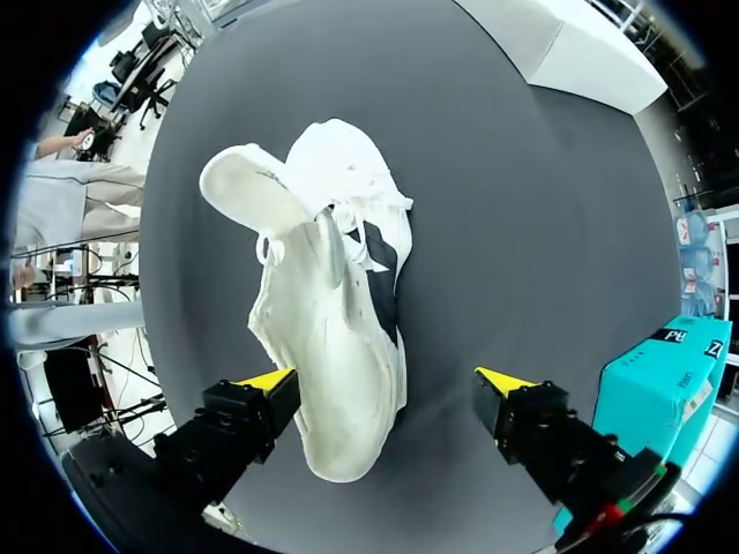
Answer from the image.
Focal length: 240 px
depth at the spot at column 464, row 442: 222 millimetres.
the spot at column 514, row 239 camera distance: 217 millimetres.
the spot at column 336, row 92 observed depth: 229 millimetres.
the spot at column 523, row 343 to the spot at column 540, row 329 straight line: 25 millimetres.
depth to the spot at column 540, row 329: 215 millimetres.
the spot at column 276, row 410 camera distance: 78 millimetres.
